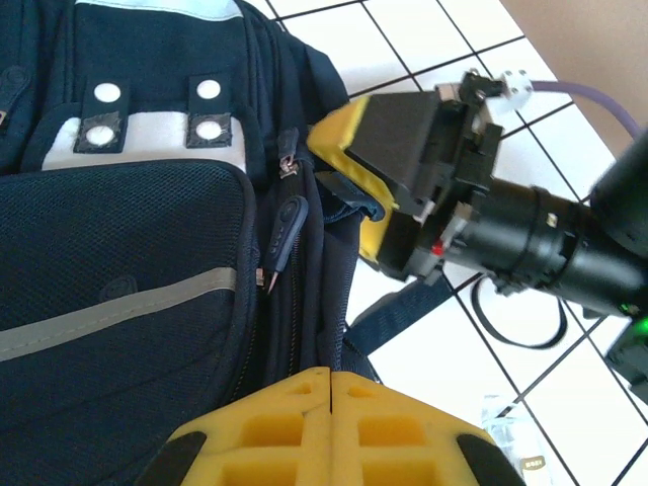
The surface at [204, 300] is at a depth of 18 centimeters.
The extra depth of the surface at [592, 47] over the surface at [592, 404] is 13 centimeters.
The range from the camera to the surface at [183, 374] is 16 centimeters.
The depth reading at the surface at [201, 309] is 17 centimeters.
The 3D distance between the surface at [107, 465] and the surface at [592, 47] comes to 61 centimeters.
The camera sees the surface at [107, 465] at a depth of 15 centimeters.
